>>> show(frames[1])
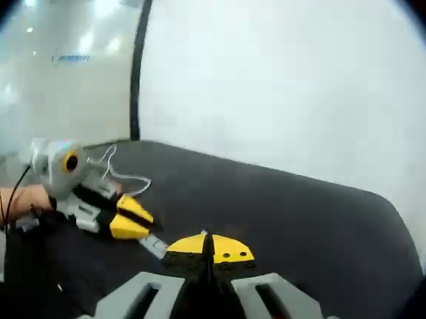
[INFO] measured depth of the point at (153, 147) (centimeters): 67.5
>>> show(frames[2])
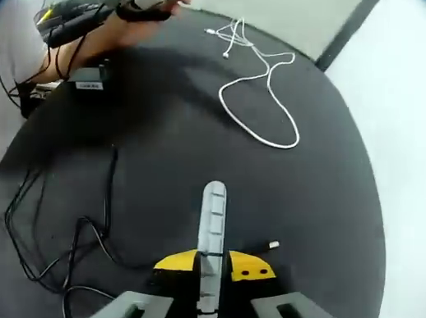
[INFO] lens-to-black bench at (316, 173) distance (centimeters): 21.8
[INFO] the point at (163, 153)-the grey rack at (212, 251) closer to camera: grey rack at (212, 251)
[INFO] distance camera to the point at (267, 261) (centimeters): 13.5
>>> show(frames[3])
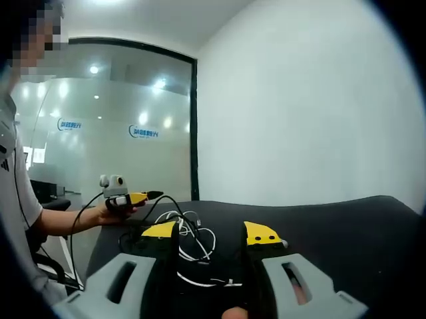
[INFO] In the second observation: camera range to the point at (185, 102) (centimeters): 20.8
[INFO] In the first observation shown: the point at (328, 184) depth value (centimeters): 34.9
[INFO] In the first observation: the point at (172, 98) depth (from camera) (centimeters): 68.8
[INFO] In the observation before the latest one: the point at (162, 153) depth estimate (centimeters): 16.3
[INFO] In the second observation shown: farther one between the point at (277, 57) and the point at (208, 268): point at (277, 57)
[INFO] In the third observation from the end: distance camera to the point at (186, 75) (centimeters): 60.9
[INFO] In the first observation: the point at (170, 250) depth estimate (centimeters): 7.8
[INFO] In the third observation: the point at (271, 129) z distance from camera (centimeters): 66.5
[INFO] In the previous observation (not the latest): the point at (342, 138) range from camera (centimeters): 31.3
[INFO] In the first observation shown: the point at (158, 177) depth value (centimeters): 36.9
